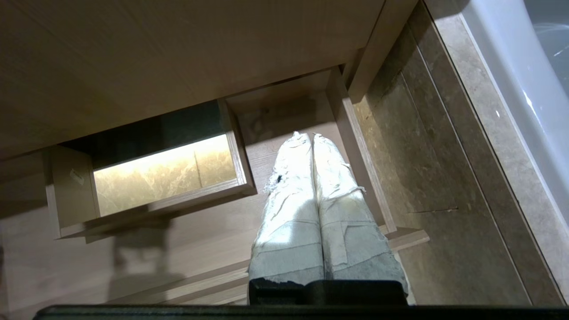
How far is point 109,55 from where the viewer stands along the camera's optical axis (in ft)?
1.143

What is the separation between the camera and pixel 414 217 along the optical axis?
70.2cm

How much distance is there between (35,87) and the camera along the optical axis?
366 mm

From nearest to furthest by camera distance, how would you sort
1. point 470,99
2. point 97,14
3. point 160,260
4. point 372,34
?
point 97,14 < point 470,99 < point 372,34 < point 160,260

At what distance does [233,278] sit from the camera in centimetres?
56.5

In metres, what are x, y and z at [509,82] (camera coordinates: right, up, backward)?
(0.316, 0.109, -0.394)

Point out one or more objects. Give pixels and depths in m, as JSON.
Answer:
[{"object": "open wood-grain drawer", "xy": [284, 116], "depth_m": 0.734}]

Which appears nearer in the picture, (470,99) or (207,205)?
(470,99)

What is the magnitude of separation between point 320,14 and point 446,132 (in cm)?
28.4

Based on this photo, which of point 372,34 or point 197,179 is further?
point 197,179

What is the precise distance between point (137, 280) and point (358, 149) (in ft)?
1.944

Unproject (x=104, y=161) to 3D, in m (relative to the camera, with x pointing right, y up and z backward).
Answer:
(-0.473, -0.001, -0.758)

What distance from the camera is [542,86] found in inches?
15.13

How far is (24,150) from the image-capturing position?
54.7 centimetres

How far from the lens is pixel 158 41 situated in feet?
1.146

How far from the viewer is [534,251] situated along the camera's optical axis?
36.6 cm

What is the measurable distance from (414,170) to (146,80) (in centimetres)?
55.5

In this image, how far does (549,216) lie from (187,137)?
2.427 ft
